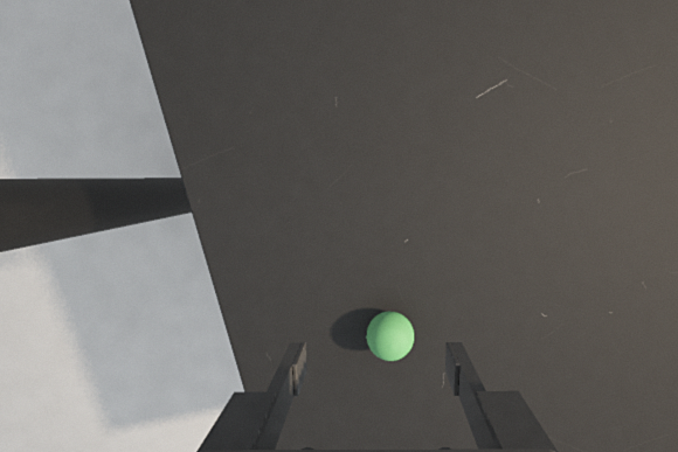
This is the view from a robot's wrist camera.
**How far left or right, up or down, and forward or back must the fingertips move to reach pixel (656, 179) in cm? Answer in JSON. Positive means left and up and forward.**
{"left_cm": -25.7, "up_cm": 7.8, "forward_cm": 16.4}

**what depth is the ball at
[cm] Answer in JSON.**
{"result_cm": 27.8}

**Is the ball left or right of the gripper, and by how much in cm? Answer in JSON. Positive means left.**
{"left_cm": -1.2}

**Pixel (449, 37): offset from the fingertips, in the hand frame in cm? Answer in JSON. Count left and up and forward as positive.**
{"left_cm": -6.2, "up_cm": 19.5, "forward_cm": 16.1}

